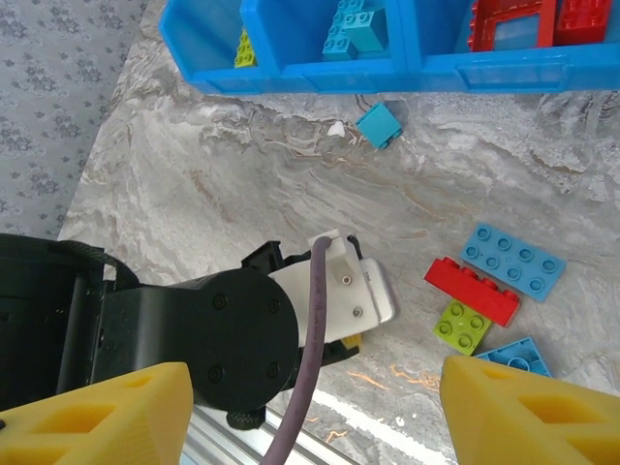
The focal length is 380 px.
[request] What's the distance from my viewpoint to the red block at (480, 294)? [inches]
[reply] Approx. 10.4 inches.
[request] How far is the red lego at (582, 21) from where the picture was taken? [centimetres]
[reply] Approx. 28.1 centimetres.
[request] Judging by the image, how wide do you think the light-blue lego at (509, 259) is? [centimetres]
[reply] Approx. 3.1 centimetres.
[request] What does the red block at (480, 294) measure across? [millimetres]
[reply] Approx. 20 millimetres.
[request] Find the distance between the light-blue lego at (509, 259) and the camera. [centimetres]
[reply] Approx. 27.0 centimetres.
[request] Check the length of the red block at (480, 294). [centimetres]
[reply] Approx. 6.3 centimetres.
